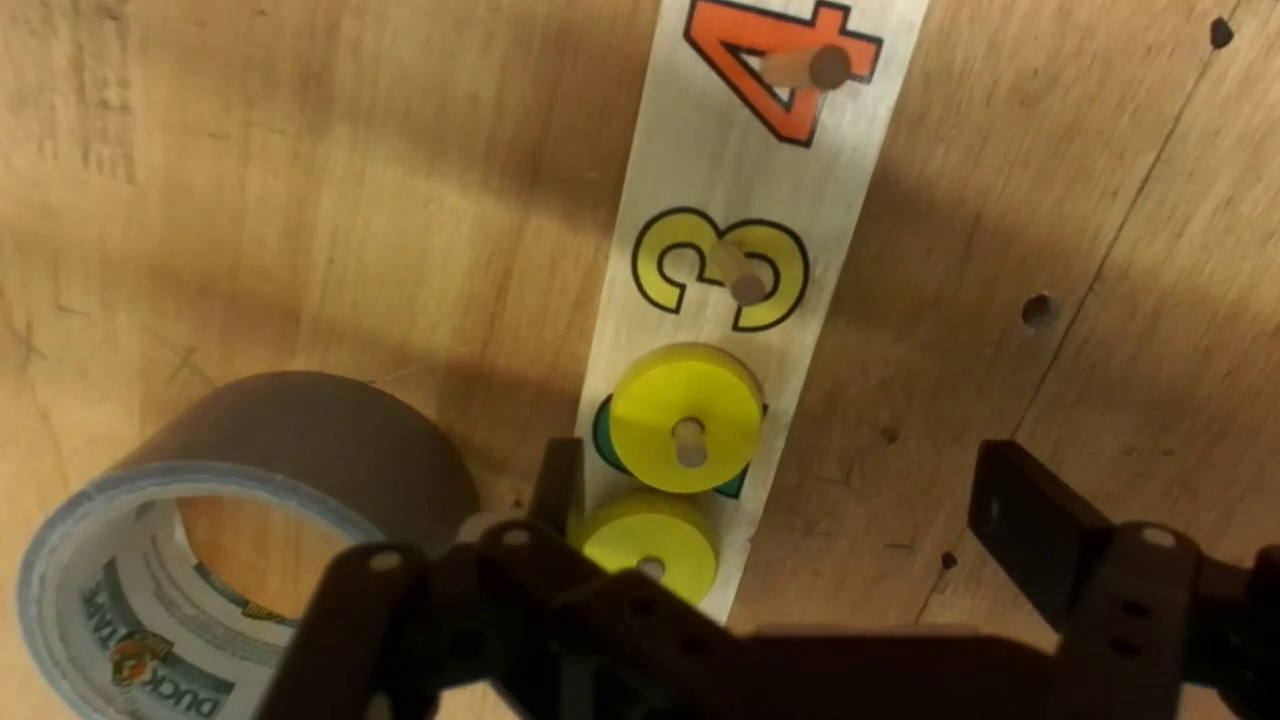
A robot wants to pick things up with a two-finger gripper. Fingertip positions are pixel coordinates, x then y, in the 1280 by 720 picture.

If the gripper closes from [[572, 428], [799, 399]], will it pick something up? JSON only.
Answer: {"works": true}

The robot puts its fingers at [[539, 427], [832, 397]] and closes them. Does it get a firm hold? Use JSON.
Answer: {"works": true}

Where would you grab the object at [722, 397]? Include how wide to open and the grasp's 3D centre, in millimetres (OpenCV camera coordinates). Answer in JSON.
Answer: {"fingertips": [[572, 429], [800, 396]], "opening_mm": 60, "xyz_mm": [11, 12, 190]}

